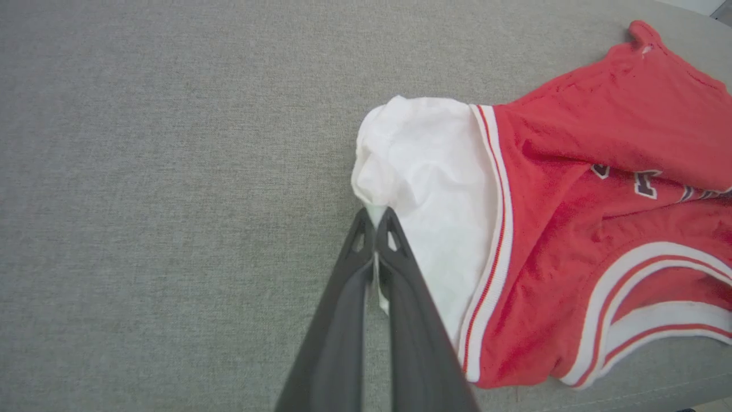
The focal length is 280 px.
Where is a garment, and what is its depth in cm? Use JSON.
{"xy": [601, 278], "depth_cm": 16.0}
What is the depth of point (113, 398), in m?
0.120
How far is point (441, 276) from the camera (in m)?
0.149
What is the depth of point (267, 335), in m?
0.137
